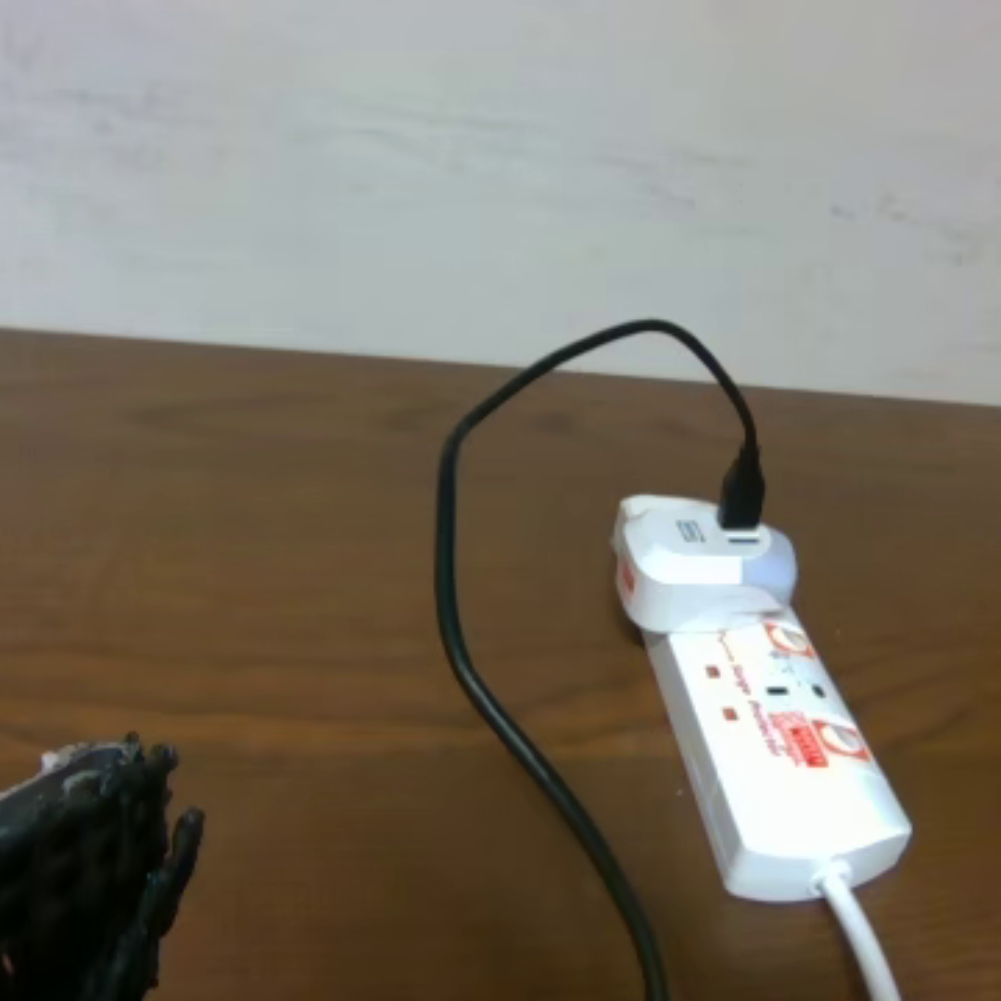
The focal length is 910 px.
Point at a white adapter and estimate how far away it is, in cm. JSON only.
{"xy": [807, 821], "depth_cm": 28.4}
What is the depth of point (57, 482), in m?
0.42
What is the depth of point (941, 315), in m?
0.65
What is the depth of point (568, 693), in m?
0.35
